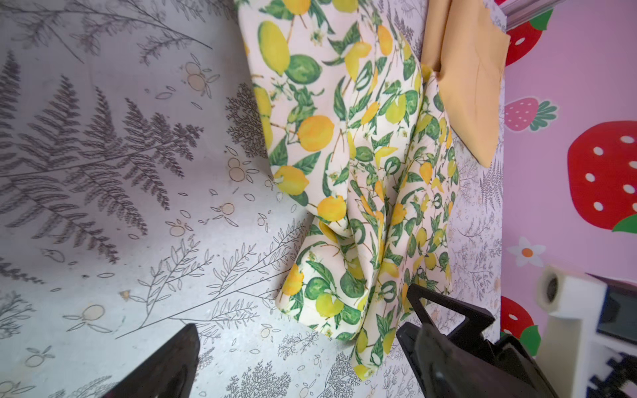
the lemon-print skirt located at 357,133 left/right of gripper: right
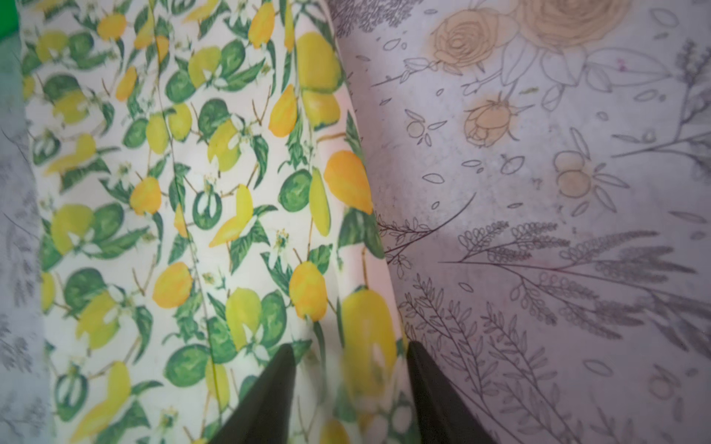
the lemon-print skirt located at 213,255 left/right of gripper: left
